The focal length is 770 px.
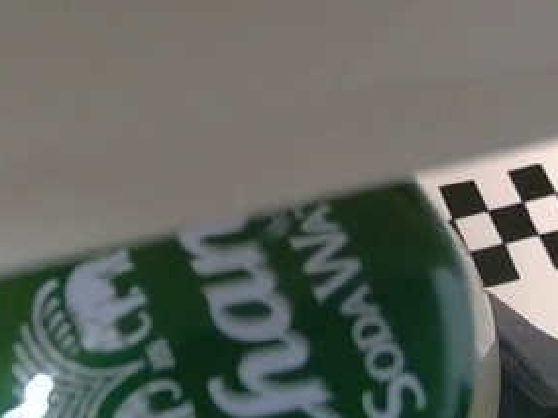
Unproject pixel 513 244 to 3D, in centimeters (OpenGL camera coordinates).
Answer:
(7.3, -1.1, -23.7)

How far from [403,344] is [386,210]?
0.054 feet

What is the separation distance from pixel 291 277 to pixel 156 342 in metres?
0.017

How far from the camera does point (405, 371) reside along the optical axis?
83 mm

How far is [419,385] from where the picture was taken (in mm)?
83

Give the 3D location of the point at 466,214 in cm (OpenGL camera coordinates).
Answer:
(5.9, -0.2, -24.1)

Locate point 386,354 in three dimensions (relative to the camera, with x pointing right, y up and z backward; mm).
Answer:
(12, -16, -84)

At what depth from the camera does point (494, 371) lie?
0.090m

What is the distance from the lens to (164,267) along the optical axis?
0.088 m

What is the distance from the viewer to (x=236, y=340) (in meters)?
0.084

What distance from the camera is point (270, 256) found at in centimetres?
8.8

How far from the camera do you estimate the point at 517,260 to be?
235 millimetres

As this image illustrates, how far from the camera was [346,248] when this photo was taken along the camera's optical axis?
8.9cm

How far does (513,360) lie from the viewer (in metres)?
0.096
